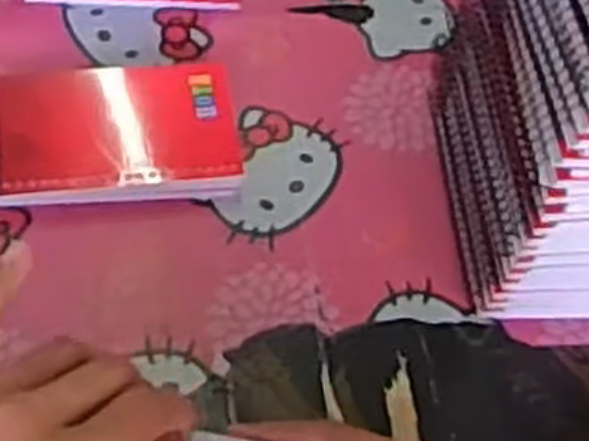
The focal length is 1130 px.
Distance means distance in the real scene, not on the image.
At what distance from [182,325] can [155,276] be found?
3.1 centimetres

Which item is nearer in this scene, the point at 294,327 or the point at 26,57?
the point at 294,327

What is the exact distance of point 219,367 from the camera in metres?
0.573

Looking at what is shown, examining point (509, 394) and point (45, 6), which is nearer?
point (509, 394)

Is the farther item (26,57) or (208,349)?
(26,57)

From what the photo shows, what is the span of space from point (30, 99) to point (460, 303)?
0.850 feet

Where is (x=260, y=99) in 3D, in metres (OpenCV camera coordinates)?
(-0.020, -0.072, 0.663)

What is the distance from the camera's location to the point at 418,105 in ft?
2.221

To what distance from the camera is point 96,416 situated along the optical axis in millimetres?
409

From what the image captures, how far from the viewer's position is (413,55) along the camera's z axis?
0.695 meters

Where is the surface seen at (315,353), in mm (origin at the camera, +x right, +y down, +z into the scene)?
(10, 68, 583)

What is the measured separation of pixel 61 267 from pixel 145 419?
18.7cm

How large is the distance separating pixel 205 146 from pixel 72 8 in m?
0.136

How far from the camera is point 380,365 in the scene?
0.586m

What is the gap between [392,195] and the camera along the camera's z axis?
642 millimetres

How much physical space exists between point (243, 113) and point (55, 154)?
0.113m

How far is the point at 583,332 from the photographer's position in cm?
61.3

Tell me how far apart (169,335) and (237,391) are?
4.5 cm

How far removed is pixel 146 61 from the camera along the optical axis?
67.1 centimetres

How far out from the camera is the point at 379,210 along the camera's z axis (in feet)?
2.083

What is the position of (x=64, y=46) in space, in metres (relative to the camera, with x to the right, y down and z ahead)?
(-0.139, -0.105, 0.671)
